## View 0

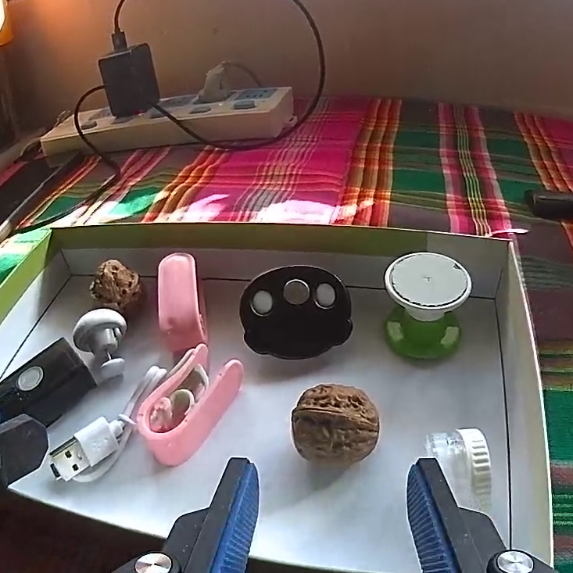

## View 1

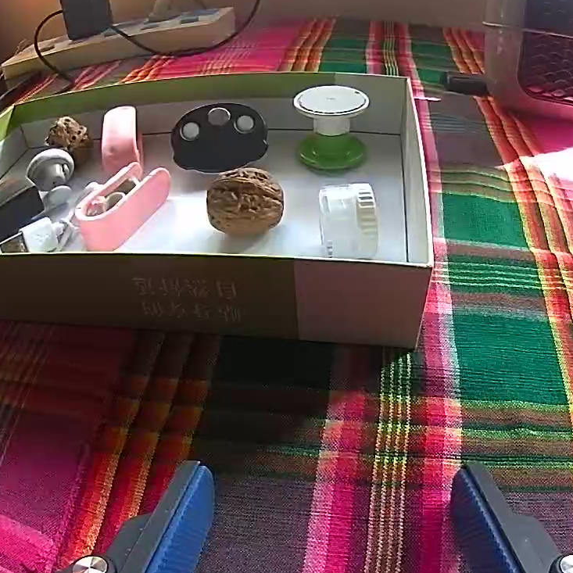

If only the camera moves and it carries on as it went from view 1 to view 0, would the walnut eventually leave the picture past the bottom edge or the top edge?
the bottom edge

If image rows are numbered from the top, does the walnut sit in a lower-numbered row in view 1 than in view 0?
yes

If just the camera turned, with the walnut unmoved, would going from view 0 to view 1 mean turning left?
no

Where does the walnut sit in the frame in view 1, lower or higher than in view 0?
higher

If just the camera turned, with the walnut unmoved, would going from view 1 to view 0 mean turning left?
yes

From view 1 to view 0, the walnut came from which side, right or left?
left

